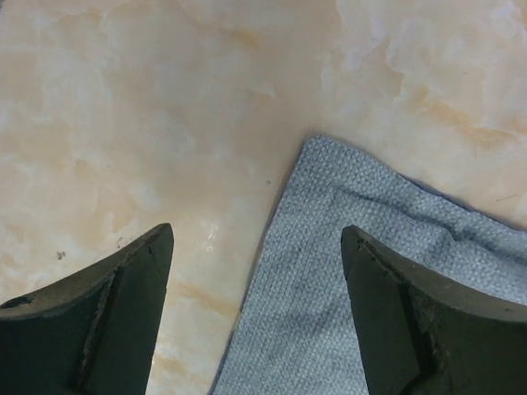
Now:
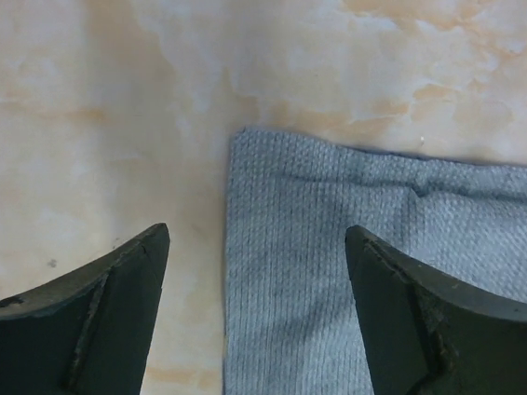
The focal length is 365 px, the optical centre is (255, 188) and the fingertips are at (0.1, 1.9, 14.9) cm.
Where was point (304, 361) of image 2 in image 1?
[308, 351]
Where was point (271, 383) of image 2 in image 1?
[271, 360]
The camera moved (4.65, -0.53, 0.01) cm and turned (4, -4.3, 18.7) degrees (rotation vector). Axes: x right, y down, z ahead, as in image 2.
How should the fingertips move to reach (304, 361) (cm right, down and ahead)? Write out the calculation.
Match in image 1: (308, 351)
Lens distortion: small
With the camera's turn undone = (308, 351) rotated by (-4, 4.3, -18.7) degrees = (395, 354)
Disparity in x = 395 - 304 = 91 px
Pixels from centre = 395 - 255 = 140 px
Depth = (focal length · move right - pixels from centre · move ahead) / disparity = (365 · 4.65 - 140 · 0.01) / 91 = (1697.25 - 1.4) / 91 = 1695.85 / 91 = 18.6 cm
Right of the camera = (x - centre x) · depth / focal length = (304 - 255) · 18.6 / 365 = 2.5 cm
Down from the camera = (y - centre y) · depth / focal length = (361 - 188) · 18.6 / 365 = 8.8 cm
Offset = (right, down, depth) - fingertips = (2.5, 8.8, 18.6) - (0.1, 1.9, 14.9) = (2.4, 6.9, 3.7) cm
Is that point where the fingertips would close? no
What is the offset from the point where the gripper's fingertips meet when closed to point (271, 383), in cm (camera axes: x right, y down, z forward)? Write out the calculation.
Match in image 1: (271, 360)
Lens distortion: small
With the camera's turn undone = (271, 360) rotated by (-4, 4.3, -18.7) degrees = (361, 374)
Disparity in x = 361 - 271 = 90 px
Pixels from centre = 361 - 255 = 106 px
Depth = (focal length · move right - pixels from centre · move ahead) / disparity = (365 · 4.65 - 106 · 0.01) / 90 = (1697.25 - 1.06) / 90 = 1696.19 / 90 = 18.8 cm
Right of the camera = (x - centre x) · depth / focal length = (271 - 255) · 18.8 / 365 = 0.8 cm
Down from the camera = (y - centre y) · depth / focal length = (383 - 188) · 18.8 / 365 = 10.0 cm
Offset = (right, down, depth) - fingertips = (0.8, 10.0, 18.8) - (0.1, 1.9, 14.9) = (0.7, 8.1, 3.9) cm
Is that point where the fingertips would close? no
